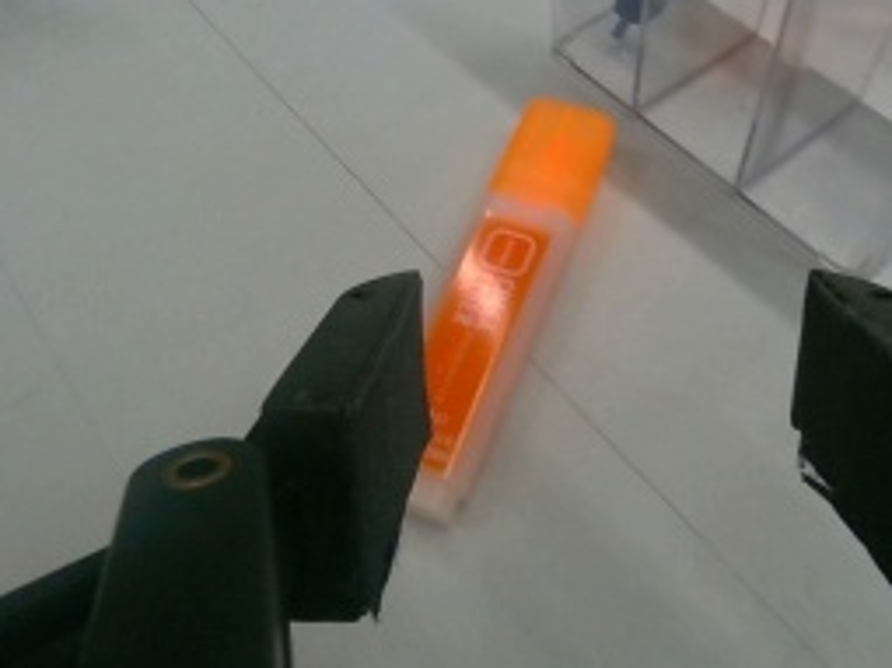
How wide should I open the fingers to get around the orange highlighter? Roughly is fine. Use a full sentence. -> The orange highlighter has a width of 2 cm.
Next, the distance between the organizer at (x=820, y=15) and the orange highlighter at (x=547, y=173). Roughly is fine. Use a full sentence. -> The 3D distance between the organizer at (x=820, y=15) and the orange highlighter at (x=547, y=173) comes to 7 cm.
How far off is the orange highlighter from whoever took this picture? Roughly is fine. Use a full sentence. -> The estimated depth of the orange highlighter from the camera is 20 cm.
